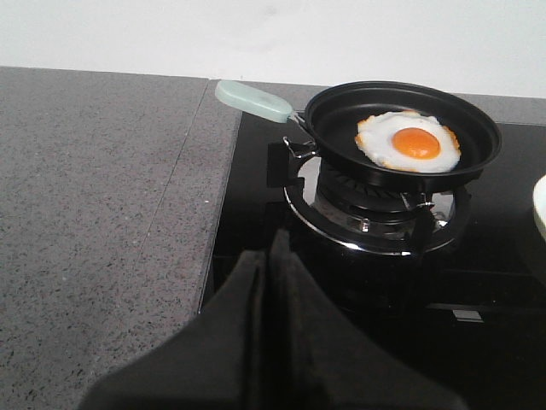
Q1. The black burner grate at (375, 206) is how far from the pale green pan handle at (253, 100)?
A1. around 13.9 cm

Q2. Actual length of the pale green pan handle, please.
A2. around 7.2 cm

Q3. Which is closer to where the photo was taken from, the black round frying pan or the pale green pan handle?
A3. the pale green pan handle

